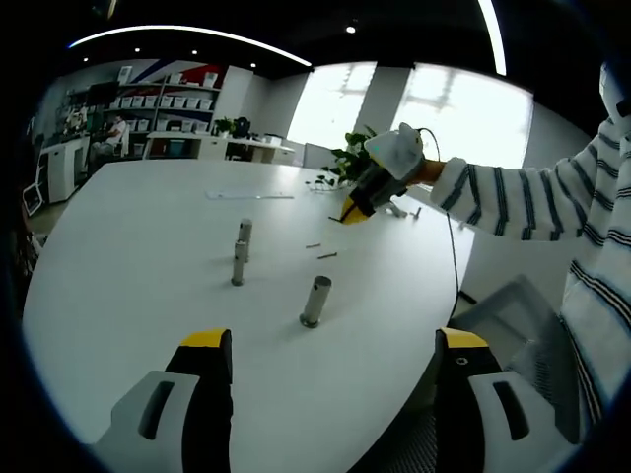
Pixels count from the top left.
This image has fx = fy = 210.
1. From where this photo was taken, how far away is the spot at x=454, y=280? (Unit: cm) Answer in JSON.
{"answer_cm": 48.7}
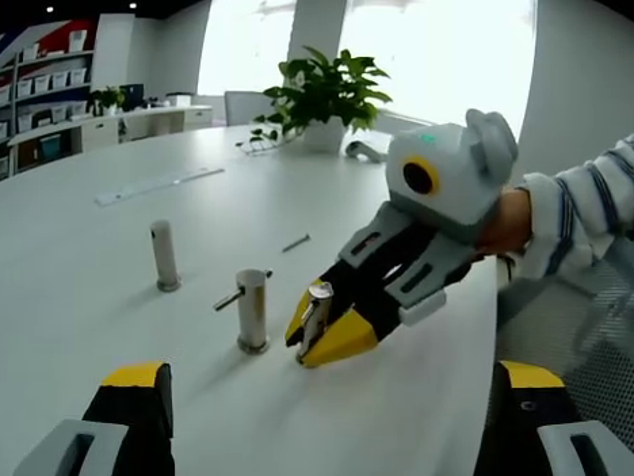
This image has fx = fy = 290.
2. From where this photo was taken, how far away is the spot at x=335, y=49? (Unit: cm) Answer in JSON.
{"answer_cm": 235.6}
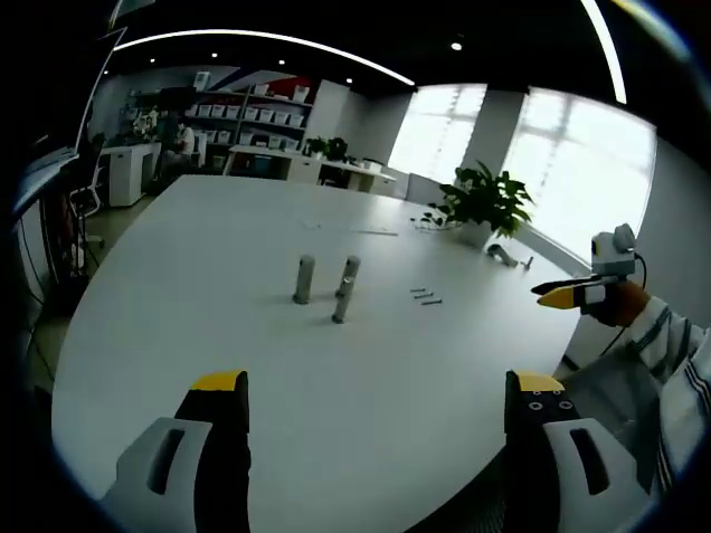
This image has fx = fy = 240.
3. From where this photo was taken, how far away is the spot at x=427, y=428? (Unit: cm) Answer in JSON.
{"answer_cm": 19.1}
